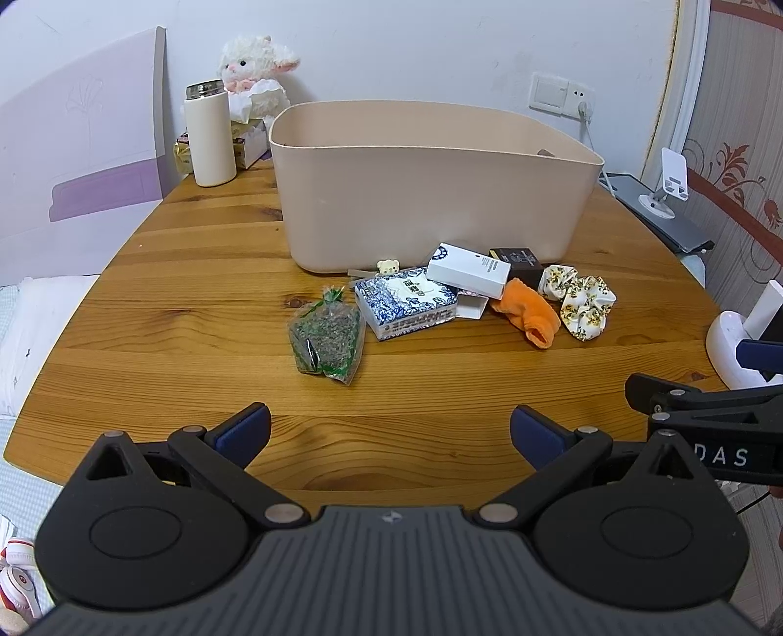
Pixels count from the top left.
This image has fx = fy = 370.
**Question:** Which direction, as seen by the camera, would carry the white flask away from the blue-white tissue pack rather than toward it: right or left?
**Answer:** Left

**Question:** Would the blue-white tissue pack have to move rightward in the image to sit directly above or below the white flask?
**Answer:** No

